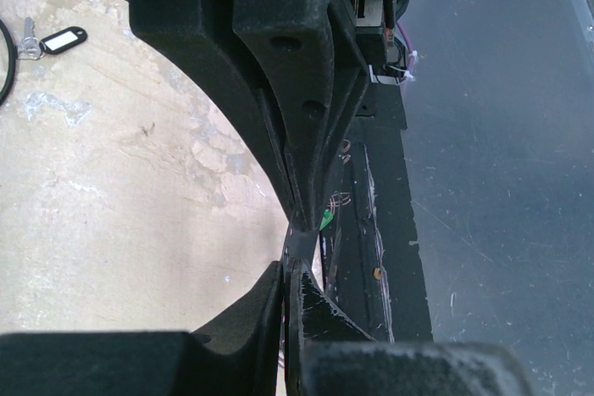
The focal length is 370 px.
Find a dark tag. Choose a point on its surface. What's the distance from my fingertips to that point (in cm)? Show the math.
Where the fingertips would meet: pixel (290, 264), depth ≈ 14.8 cm
Dark tag: pixel (51, 39), depth ≈ 37.8 cm
Forward = object depth - fingertip depth = 37.8 - 14.8 = 23.0 cm
Right of the fingertips ≈ -26.3 cm
Down from the fingertips ≈ -19.8 cm
Total distance = sqrt(forward^2 + right^2 + down^2) = sqrt(23.0^2 + (-26.3)^2 + (-19.8)^2) = 40.2 cm
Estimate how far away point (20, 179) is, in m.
0.330
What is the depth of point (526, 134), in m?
0.512
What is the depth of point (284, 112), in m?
0.121
